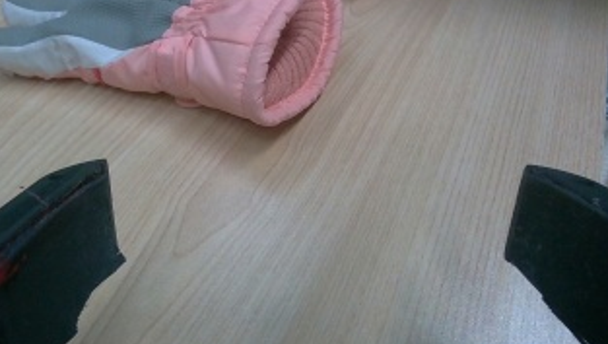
In the real scene, pixel (x=467, y=216) and pixel (x=269, y=117) are separated by 8.3 cm, point to point.
Between pixel (x=337, y=292) and pixel (x=28, y=150), the one more in the foreground is pixel (x=337, y=292).
As the crow flies, pixel (x=521, y=212) to pixel (x=28, y=150) is 19.7 cm.
The real-world distance between pixel (x=234, y=271) and pixel (x=6, y=43) is approximately 17.7 cm.
Of the two, pixel (x=269, y=117) and pixel (x=6, y=43), the one nearest the camera is pixel (x=269, y=117).
From the viewpoint of this photo, pixel (x=467, y=216) is 15.3 cm away.
Pixel (x=521, y=212) lies at roughly 9.2 cm from the camera.
Pixel (x=234, y=271) appears at a camera distance of 14.1 cm.
